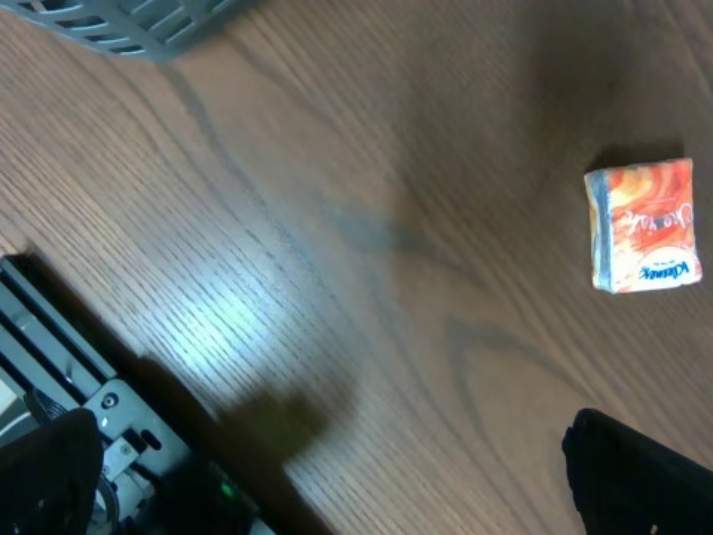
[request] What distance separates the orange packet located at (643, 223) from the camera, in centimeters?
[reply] I'd estimate 27.0 centimeters.
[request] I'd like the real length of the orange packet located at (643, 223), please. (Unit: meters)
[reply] Roughly 0.072 meters.
